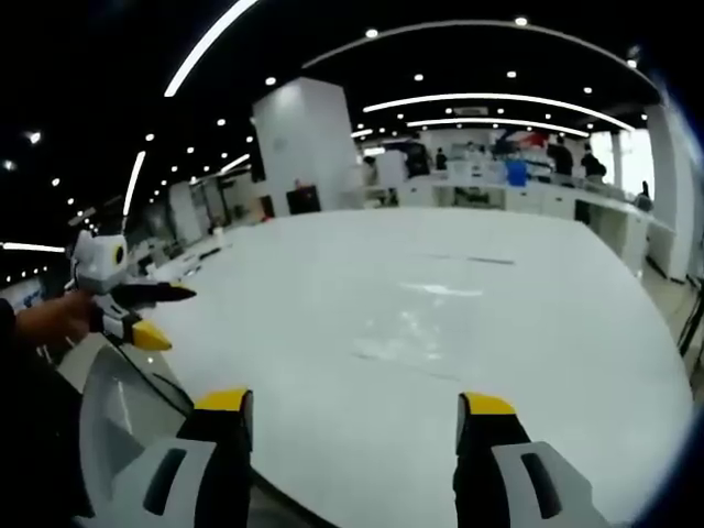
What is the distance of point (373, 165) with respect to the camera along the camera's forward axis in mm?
2508

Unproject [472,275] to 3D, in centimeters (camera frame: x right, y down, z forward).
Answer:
(25.9, -1.1, 45.9)

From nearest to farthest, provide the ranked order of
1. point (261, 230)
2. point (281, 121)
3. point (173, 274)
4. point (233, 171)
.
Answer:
point (173, 274) → point (261, 230) → point (281, 121) → point (233, 171)

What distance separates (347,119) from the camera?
8.907 ft

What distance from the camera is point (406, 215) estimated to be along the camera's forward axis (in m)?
1.036

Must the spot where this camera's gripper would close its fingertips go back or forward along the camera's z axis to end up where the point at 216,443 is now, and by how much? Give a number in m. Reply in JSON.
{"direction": "back", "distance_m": 0.073}

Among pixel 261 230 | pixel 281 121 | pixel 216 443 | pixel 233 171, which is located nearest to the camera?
pixel 216 443

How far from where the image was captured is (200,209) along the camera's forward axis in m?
4.486

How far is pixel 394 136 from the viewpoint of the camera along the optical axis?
196.31 inches

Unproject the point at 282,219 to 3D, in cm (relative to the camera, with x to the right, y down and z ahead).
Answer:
(-49.3, -42.4, 152.5)

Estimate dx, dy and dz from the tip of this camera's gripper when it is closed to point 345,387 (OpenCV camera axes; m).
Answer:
(-0.020, 0.080, 0.144)

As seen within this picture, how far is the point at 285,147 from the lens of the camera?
254.4cm

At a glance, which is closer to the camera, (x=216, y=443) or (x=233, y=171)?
(x=216, y=443)

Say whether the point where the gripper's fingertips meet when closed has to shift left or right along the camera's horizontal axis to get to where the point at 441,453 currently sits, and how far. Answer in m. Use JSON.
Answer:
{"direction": "right", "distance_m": 0.076}

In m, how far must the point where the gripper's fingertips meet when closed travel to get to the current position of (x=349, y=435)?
0.139

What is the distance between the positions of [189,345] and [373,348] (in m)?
0.378

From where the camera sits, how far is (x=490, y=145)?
4.503 meters

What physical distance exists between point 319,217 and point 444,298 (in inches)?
41.17

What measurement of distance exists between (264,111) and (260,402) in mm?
3413

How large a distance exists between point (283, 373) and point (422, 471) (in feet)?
0.751

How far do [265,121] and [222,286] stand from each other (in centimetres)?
293.6

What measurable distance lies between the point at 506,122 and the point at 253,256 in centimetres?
675.2

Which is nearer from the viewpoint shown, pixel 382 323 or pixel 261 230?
pixel 382 323

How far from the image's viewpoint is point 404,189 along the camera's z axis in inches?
90.87

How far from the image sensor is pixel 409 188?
2280 millimetres

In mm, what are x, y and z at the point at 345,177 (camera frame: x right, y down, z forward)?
(-87, -1250, 2634)
